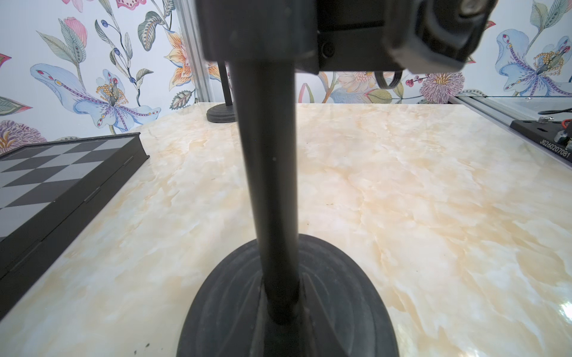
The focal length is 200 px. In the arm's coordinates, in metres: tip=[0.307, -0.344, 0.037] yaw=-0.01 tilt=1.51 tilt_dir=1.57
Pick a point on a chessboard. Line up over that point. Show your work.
Chessboard: pixel (60, 179)
Where the gripper would land: (287, 331)
Error right in the image ≈ -0.221 m
Error up in the image ≈ 0.112 m
Image right, in the arm's axes = (cos(yaw), sin(yaw)) = (cos(-0.01), sin(-0.01)) = (1.000, -0.010)
Image up, in the arm's axes = (-sin(yaw), cos(yaw)) = (0.010, 1.000)
Move = error right × image right + error up × image up = -0.221 × (1.000, -0.010) + 0.112 × (0.010, 1.000) = (-0.220, 0.114) m
New position = tip + move = (0.307, -0.344) + (-0.220, 0.114) = (0.087, -0.230) m
Length of the move = √((-0.220)² + 0.114²) = 0.248 m
Lined up before moving (within 0.02 m)? 0.248 ≥ 0.02, so no
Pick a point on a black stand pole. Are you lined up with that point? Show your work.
Black stand pole: pixel (221, 113)
Where the gripper would land: (287, 331)
Error right in the image ≈ -0.142 m
Error up in the image ≈ 0.403 m
Image right, in the arm's axes = (cos(yaw), sin(yaw)) = (cos(-0.01), sin(-0.01)) = (1.000, -0.010)
Image up, in the arm's axes = (-sin(yaw), cos(yaw)) = (0.010, 1.000)
Move = error right × image right + error up × image up = -0.142 × (1.000, -0.010) + 0.403 × (0.010, 1.000) = (-0.138, 0.404) m
New position = tip + move = (0.307, -0.344) + (-0.138, 0.404) = (0.169, 0.060) m
Length of the move = √((-0.138)² + 0.404²) = 0.427 m
Lined up (within 0.02 m)? 0.427 ≥ 0.02, so no
